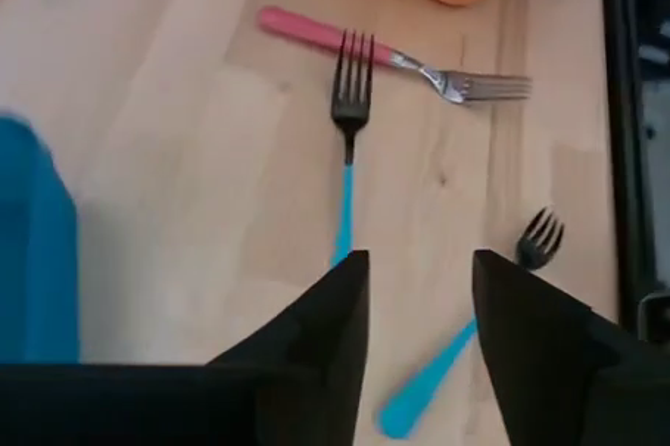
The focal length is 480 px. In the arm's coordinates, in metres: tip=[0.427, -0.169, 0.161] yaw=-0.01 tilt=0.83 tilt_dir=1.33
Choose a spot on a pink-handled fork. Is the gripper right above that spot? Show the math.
Pink-handled fork: at (386, 52)
Where the gripper would land: (323, 353)
Gap right in the image ≈ 0.033 m
Gap up in the image ≈ 0.198 m
Image right, in the arm's axes = (cos(yaw), sin(yaw)) = (cos(-0.01), sin(-0.01)) = (1.000, -0.010)
Image up, in the arm's axes = (-sin(yaw), cos(yaw)) = (0.010, 1.000)
Move = gap right × image right + gap up × image up = 0.033 × (1.000, -0.010) + 0.198 × (0.010, 1.000) = (0.035, 0.198) m
New position = tip + move = (0.427, -0.169) + (0.035, 0.198) = (0.462, 0.029) m
Distance to move = √(0.035² + 0.198²) = 0.201 m
Lined up (within 0.02 m)? 0.201 ≥ 0.02, so no
